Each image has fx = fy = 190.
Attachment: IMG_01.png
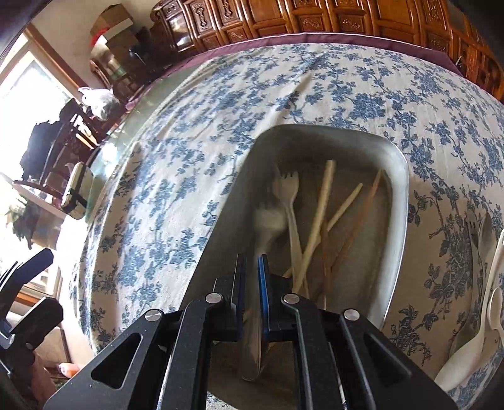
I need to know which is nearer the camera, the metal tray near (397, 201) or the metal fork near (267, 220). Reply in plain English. Comparing the metal tray near (397, 201) and the metal fork near (267, 220), the smaller distance from the camera belongs to the metal tray.
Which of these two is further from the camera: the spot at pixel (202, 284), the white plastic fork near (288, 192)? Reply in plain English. Between the spot at pixel (202, 284) and the white plastic fork near (288, 192), the object deeper in the scene is the white plastic fork near (288, 192).
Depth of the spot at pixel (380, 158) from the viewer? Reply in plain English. The picture puts the spot at pixel (380, 158) at a depth of 124 millimeters.
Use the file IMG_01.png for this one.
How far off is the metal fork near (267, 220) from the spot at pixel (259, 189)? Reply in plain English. Measured in 3D, the distance from the spot at pixel (259, 189) to the metal fork near (267, 220) is 27 millimeters.
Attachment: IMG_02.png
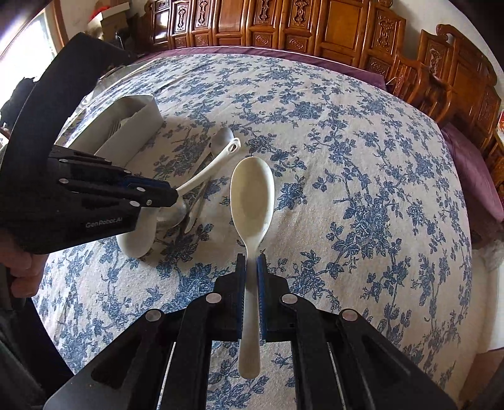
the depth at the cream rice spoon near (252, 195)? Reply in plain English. The z-distance from the camera to the cream rice spoon near (252, 195) is 138 millimeters.
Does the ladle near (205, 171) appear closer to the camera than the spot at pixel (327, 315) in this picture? No
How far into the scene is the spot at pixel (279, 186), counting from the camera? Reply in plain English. From where the picture was taken, the spot at pixel (279, 186) is about 207 millimeters away.
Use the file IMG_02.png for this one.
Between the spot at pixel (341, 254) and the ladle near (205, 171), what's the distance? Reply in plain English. Measured in 3D, the distance from the spot at pixel (341, 254) to the ladle near (205, 171) is 158 millimeters.
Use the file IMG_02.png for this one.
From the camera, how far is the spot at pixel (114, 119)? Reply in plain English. As far as I can tell, the spot at pixel (114, 119) is 267 millimeters from the camera.
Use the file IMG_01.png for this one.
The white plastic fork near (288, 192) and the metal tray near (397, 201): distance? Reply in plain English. The metal tray near (397, 201) lies at a distance from the white plastic fork near (288, 192) of about 91 millimeters.
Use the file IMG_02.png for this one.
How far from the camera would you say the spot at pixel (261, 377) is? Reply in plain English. The distance from the camera to the spot at pixel (261, 377) comes out to 118 millimeters.
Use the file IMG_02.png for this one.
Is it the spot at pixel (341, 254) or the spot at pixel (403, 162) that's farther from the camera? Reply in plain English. From the camera's viewpoint, the farther of the spot at pixel (341, 254) and the spot at pixel (403, 162) is the spot at pixel (403, 162).
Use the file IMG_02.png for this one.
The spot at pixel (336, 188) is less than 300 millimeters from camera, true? Yes
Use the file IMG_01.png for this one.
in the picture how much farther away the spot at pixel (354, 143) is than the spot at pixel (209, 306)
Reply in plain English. From the camera, the spot at pixel (354, 143) is more distant than the spot at pixel (209, 306) by 57 millimeters.
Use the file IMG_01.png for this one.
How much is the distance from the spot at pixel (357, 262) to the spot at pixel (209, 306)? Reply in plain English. Measured in 3D, the distance from the spot at pixel (357, 262) to the spot at pixel (209, 306) is 118 millimeters.
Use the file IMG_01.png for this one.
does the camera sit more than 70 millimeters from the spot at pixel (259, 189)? Yes
